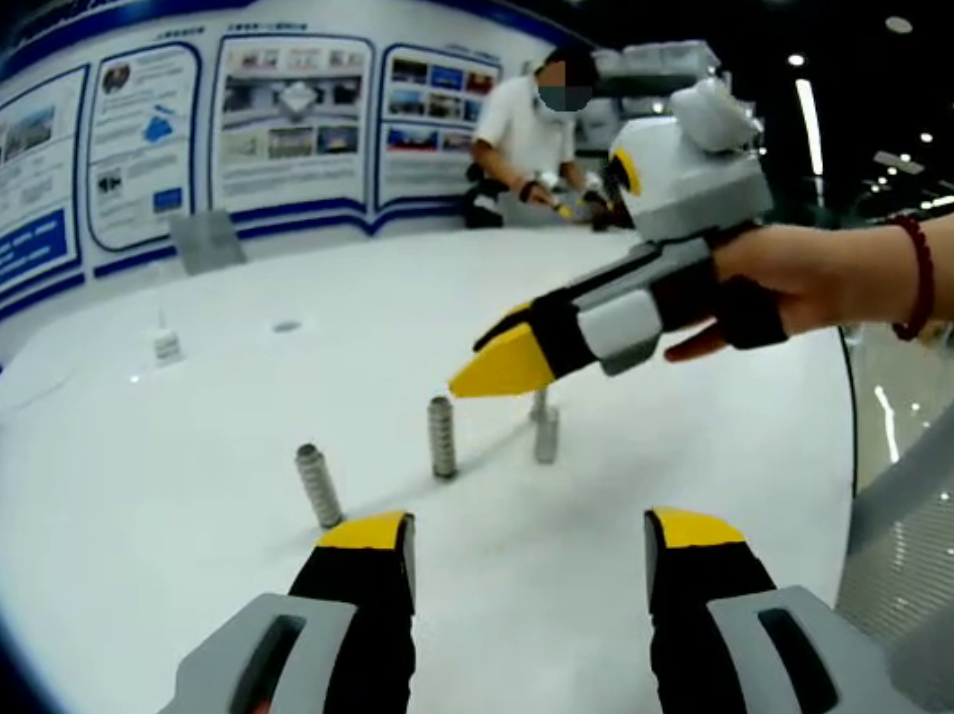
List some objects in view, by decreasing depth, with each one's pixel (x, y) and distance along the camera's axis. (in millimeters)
1. gray ribbed metal cylinder: [548, 428], 274 mm
2. gray ribbed metal cylinder: [441, 430], 216 mm
3. gray ribbed metal cylinder: [312, 466], 159 mm

